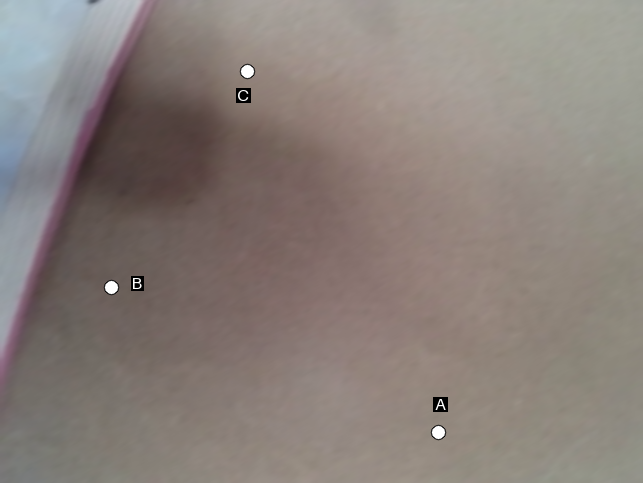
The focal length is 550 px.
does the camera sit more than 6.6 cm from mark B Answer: yes
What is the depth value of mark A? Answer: 15.7 cm
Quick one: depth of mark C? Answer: 15.4 cm
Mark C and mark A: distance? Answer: 12.0 cm
